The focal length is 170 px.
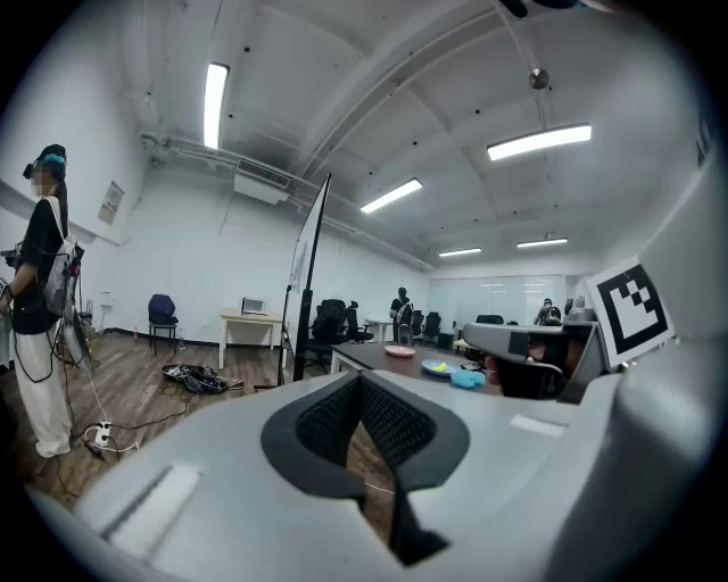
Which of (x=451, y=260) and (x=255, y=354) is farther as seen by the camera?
(x=451, y=260)

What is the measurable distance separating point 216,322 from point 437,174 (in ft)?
17.234

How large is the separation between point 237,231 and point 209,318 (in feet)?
5.750

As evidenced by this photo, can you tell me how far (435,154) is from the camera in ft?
8.198

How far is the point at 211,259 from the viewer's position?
100.87 inches

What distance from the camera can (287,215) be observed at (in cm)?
349.2

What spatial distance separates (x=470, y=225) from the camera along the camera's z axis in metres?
4.762

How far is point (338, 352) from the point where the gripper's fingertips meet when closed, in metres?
1.322

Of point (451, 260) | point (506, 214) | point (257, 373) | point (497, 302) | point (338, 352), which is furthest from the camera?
point (451, 260)

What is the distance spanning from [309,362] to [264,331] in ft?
4.006

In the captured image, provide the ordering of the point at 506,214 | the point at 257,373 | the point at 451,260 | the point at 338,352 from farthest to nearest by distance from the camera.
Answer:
the point at 451,260, the point at 506,214, the point at 257,373, the point at 338,352

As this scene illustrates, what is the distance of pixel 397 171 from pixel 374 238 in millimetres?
1721

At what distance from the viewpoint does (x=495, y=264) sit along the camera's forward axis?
16.273 feet

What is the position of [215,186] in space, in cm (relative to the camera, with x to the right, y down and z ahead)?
(-285.7, -199.5, 246.9)

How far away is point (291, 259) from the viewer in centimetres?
359.5

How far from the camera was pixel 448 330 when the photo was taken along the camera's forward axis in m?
5.793

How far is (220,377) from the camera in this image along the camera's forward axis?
1643 mm

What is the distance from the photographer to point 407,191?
2.376 meters

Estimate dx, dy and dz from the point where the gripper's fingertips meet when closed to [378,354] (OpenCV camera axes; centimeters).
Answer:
(13.5, 49.6, 125.5)

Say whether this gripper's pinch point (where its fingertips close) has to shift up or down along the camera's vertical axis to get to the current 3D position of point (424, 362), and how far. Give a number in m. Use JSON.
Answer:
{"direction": "down", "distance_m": 0.471}

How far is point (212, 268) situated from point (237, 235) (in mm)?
795

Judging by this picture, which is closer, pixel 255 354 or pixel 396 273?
pixel 255 354

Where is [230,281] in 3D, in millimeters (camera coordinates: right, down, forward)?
(-2483, -129, 2804)

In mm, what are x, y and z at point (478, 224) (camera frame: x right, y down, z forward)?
(3674, -1999, 4580)

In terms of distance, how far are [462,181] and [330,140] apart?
2804mm

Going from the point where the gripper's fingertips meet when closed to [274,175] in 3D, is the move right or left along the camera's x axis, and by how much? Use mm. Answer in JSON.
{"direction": "left", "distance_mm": 1483}
